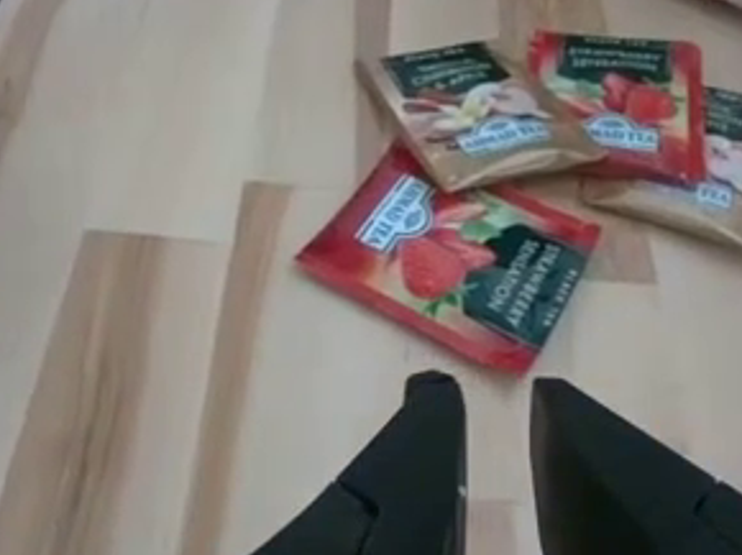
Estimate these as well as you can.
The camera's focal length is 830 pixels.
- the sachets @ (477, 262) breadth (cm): 7.4
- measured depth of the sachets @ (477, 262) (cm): 25.3
